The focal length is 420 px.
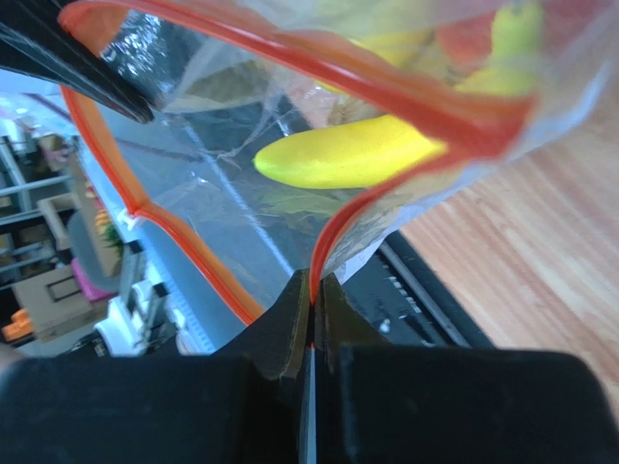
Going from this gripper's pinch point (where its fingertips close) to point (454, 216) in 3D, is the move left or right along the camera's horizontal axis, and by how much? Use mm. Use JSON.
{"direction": "right", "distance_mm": 110}

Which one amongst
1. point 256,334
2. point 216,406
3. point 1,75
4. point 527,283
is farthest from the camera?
point 1,75

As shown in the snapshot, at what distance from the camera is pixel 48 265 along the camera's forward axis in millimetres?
4184

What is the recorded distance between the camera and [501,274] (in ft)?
0.98

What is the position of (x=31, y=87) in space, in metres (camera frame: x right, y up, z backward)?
(-0.272, 0.142, -0.404)

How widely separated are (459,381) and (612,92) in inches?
10.04

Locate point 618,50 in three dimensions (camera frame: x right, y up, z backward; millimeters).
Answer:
(160, 94, -211)

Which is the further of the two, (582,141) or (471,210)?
(471,210)

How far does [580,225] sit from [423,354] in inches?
10.56

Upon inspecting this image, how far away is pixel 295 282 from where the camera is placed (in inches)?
4.93

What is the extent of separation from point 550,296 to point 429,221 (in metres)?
0.10

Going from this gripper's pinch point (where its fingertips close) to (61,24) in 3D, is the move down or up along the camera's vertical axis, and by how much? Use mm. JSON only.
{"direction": "up", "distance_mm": 76}

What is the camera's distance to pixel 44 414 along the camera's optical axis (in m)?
0.03

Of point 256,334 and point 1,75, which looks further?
point 1,75

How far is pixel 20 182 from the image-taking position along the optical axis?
3845 mm

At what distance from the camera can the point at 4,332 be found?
11.339ft

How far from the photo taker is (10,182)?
3.82 m

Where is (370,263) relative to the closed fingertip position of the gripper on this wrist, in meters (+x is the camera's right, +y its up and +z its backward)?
(0.057, -0.014, -0.243)

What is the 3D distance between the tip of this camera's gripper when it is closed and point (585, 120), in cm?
19.4

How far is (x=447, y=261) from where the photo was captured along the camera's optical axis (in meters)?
0.33

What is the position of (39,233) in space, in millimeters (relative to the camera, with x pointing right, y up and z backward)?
(-2670, -16, -4093)

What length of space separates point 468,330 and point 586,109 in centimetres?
19.0

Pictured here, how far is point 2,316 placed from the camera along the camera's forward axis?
3.67 m

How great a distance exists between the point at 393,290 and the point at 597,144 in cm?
20.2

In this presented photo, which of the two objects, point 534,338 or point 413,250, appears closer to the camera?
point 534,338

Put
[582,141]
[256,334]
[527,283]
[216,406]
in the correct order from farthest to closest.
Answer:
[527,283], [582,141], [256,334], [216,406]

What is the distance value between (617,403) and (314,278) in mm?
266
